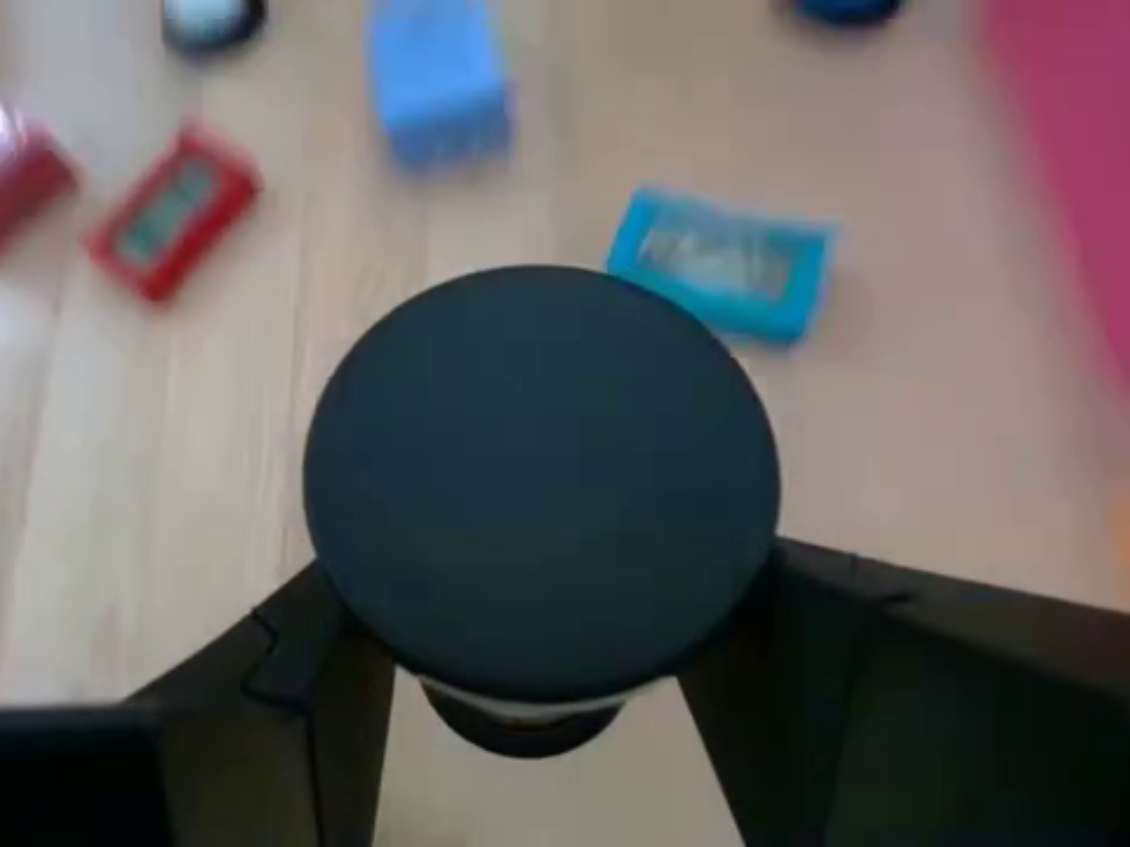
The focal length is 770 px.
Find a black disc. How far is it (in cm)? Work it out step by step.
Position in the image: (542, 469)
Edge pixels: (381, 323), (700, 642)
Size in the image = sqrt((700 - 381)**2 + (642 - 323)**2) = 451 px
True size ~ 4.5 cm
Distance = focal length * true size / size in the image = 770 * 4.5 / 451 = 7.7 cm
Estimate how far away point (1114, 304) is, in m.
0.23
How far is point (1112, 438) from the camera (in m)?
0.21
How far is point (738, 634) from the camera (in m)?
0.08
